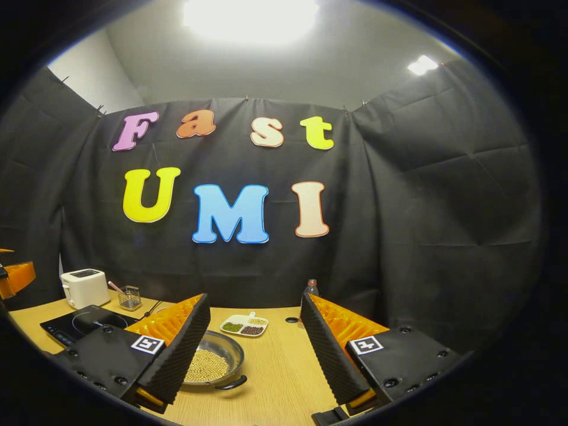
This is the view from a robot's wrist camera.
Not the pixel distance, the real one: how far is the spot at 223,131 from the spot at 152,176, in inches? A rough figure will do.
~20 inches
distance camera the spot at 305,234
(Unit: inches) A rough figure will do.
~36 inches
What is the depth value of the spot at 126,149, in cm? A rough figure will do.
~78 centimeters
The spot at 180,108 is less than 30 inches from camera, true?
no
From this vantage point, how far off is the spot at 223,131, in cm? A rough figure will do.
~98 centimeters
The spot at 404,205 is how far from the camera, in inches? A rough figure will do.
~30 inches
